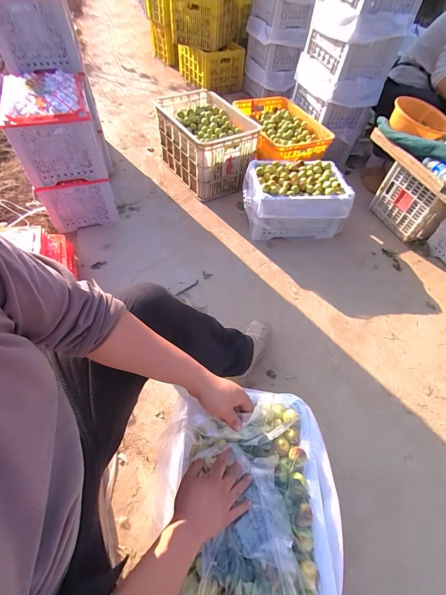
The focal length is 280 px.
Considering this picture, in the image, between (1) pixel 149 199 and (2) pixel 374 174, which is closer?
(1) pixel 149 199

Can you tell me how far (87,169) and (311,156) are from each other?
1002mm

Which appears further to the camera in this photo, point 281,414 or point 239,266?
point 239,266

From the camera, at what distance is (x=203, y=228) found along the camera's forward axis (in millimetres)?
1305

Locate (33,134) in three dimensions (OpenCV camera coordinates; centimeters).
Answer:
(-61.9, -53.3, 91.3)

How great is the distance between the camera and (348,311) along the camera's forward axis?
1086 millimetres

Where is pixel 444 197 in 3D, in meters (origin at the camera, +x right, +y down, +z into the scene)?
(0.798, -0.358, 1.005)

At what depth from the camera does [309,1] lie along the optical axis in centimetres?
140.4

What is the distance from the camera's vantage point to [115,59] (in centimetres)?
205.7

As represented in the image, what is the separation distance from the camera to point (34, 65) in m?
1.031

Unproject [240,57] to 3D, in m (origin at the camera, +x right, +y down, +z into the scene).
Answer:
(0.115, -1.538, 1.795)

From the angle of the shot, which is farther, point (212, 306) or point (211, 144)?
point (211, 144)

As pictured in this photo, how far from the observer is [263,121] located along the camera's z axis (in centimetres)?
147.3

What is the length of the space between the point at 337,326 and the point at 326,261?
0.323 metres

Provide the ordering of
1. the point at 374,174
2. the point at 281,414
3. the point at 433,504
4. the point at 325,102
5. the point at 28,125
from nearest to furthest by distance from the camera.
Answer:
the point at 281,414, the point at 433,504, the point at 28,125, the point at 325,102, the point at 374,174

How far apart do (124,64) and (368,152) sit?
1.839 m

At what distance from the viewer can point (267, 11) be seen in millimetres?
1546

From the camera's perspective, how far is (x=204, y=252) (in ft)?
4.027

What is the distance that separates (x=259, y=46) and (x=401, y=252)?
1474 millimetres

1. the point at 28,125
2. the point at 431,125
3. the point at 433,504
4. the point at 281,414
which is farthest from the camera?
the point at 431,125

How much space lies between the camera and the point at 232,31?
5.810 feet

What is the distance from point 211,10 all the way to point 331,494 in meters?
2.282

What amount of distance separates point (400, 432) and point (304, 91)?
159.6 centimetres
